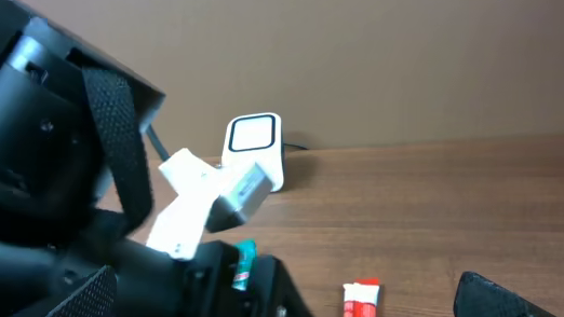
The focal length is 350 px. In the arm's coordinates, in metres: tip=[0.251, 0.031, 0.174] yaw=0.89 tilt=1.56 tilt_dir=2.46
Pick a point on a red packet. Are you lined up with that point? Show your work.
Red packet: at (360, 290)
Spot straight below the gripper: below the image
Gap right in the image ≈ 0.040 m
Gap up in the image ≈ 0.164 m
Image right, in the arm's axes = (cos(yaw), sin(yaw)) = (cos(0.89), sin(0.89)) = (0.629, 0.777)
Image up, in the arm's axes = (-sin(yaw), cos(yaw)) = (-0.777, 0.629)
Move = gap right * image right + gap up * image up = 0.040 * (0.629, 0.777) + 0.164 * (-0.777, 0.629) = (-0.102, 0.134) m
New position = tip + move = (0.251, 0.031) + (-0.102, 0.134) = (0.149, 0.165) m
Distance to move = sqrt((-0.102)^2 + 0.134^2) = 0.168 m
Lined up (within 0.02 m)? 0.168 >= 0.02, so no
